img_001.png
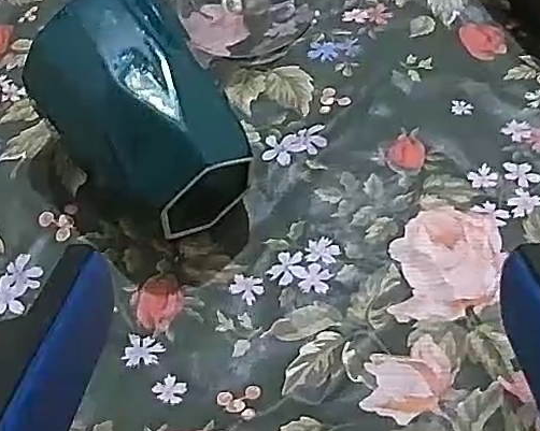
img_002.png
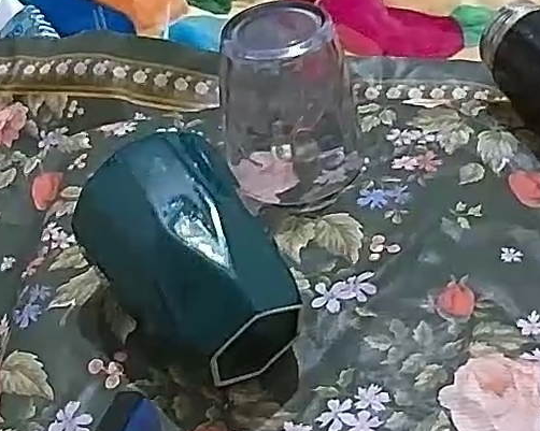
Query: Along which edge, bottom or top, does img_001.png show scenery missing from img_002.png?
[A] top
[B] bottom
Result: [B] bottom
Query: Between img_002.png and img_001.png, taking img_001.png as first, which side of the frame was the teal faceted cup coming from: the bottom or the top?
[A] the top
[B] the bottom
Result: [A] the top
